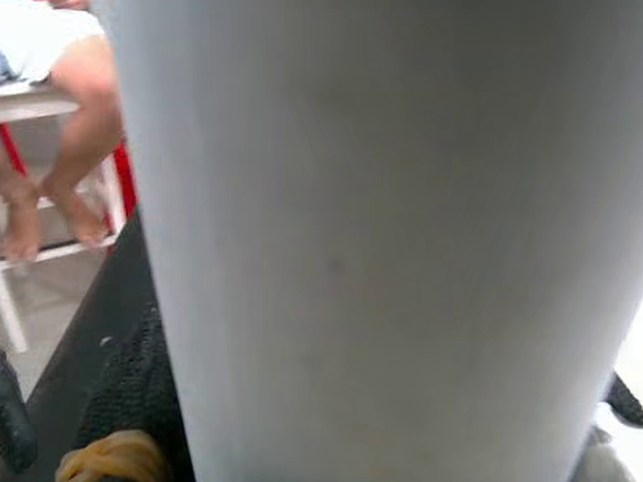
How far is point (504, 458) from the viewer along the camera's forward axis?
5.8 cm

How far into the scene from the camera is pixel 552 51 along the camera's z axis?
1.52 inches

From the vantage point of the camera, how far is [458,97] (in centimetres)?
4.0

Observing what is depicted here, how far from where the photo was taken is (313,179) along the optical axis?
4.4 cm

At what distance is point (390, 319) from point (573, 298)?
1.7 centimetres

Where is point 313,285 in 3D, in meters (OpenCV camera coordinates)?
(-0.001, 0.004, 0.048)

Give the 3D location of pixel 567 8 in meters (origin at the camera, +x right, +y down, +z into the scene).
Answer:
(0.017, -0.016, 0.038)

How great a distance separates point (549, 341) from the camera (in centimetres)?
5.2

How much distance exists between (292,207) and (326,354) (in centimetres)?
1.5

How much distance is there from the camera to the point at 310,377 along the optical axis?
5.2 centimetres

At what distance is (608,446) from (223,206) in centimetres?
5.5

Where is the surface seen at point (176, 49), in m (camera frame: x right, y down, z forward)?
(-0.012, -0.016, 0.042)

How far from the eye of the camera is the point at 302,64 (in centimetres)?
4.0

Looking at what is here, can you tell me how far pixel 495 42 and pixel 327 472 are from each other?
47 mm

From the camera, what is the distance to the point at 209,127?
0.044 meters

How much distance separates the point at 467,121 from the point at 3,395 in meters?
0.240

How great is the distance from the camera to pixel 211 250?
0.163 ft
